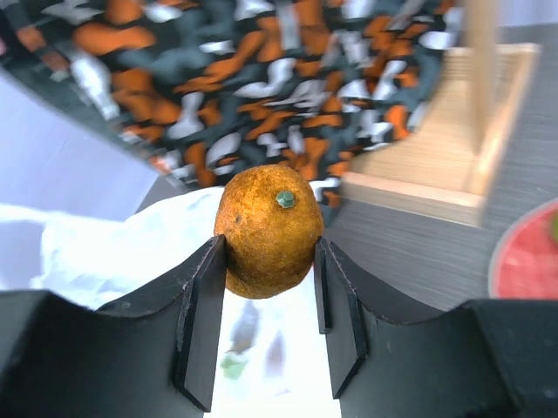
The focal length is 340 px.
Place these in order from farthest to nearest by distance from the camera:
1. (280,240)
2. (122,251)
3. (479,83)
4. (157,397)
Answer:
(122,251), (479,83), (280,240), (157,397)

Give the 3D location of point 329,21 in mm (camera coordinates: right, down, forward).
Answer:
(52, -201, 364)

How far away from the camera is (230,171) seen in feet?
1.41

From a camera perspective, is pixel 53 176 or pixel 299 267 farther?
pixel 53 176

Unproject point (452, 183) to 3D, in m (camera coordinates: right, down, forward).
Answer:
(0.216, -0.032, 0.427)

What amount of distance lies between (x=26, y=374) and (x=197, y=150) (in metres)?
0.36

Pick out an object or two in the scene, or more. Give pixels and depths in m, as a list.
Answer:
- fruit [268,231]: 0.130 m

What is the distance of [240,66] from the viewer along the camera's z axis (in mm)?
323

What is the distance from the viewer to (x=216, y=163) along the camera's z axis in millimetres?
413

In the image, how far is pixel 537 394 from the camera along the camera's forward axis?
1.17 inches

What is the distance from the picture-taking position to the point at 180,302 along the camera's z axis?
8.0cm

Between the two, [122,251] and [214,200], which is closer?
[214,200]

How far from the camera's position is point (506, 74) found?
0.43 metres

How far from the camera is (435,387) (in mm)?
47

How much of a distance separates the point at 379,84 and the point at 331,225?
20.8cm

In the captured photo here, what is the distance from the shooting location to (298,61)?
35.3 cm

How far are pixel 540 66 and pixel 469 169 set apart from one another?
0.18 metres

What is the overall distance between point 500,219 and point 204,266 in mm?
390
